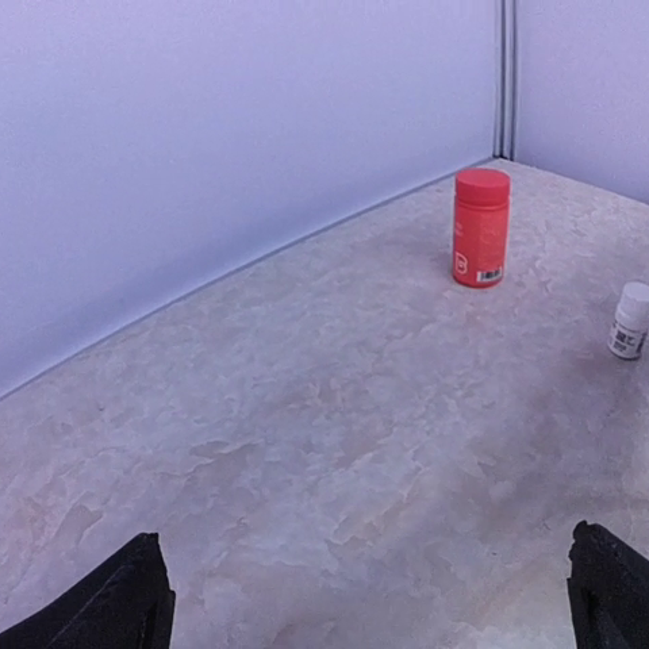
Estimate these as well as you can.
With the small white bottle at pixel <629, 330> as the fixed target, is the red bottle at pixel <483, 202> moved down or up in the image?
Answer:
Down.
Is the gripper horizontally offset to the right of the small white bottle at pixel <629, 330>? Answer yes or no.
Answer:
No.
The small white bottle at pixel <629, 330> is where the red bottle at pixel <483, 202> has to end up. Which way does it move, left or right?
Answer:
Right.
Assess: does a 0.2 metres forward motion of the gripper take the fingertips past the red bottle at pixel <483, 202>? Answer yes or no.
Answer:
No.
